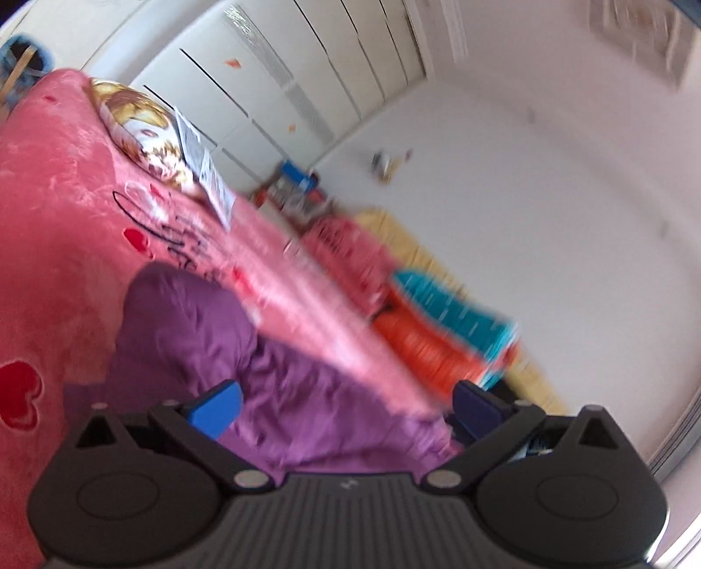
Prompt: Tell me the distance between pixel (160,138) and pixel (488,124). I need it in meters. No need to be exact. Tell me briefly.
Response: Straight line: 2.5 metres.

Prompt: What's the camera depth reading for pixel (361,102)? I need it in meters. No need to be exact. Tell me briefly.
Response: 2.4 metres or so.

Prompt: I want to know how far pixel (160,138) is from the camera. I need it in meters. No need to be exact. Answer in a sentence.
Response: The depth is 0.5 metres.

Prompt: What's the depth of pixel (488,124) in this frame? I need it in meters. No need to be exact. Tell me briefly.
Response: Maybe 2.2 metres.

Prompt: Distance of pixel (618,197) from the lens? I need it in meters. No need to be exact. Answer in a sentence.
Response: The camera is 1.7 metres from pixel (618,197).

Prompt: Quick one: pixel (68,264) or pixel (517,362), which is farther out from the camera? Answer in a sentence.
Response: It would be pixel (517,362).

Prompt: How much distance separates the camera from pixel (349,254)? I need it in meters. No need to be exact. Answer in a sentence.
Response: I'd estimate 1.7 metres.

